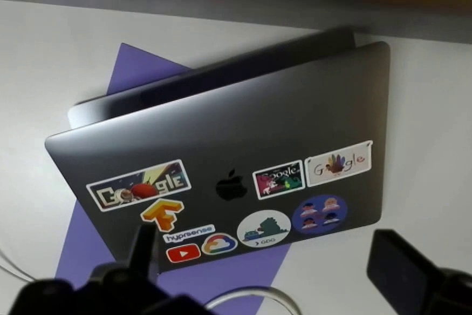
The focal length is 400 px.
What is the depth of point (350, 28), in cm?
39.3
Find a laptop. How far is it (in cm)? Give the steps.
Location: (241, 165)
Opposite edges: (88, 214), (385, 129)
Size in the image = sqrt((385 - 88)^2 + (214 - 129)^2) = 309 px
True size ≈ 30.0 cm
Distance from the camera = focal length * true size / size in the image = 400 * 30.0 / 309 = 38.8 cm
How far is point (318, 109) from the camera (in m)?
0.35
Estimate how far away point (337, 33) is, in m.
0.40
